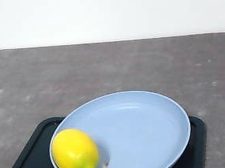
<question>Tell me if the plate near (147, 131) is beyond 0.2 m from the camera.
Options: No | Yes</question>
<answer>Yes</answer>
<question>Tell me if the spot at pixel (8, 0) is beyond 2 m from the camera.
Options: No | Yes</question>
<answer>No</answer>
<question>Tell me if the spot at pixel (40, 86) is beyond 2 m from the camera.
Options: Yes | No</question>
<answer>No</answer>
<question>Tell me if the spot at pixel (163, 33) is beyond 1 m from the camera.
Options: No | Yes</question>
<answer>No</answer>
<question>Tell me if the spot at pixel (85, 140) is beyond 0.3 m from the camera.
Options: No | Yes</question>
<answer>Yes</answer>
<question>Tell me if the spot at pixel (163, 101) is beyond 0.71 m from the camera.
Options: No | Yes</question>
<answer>No</answer>
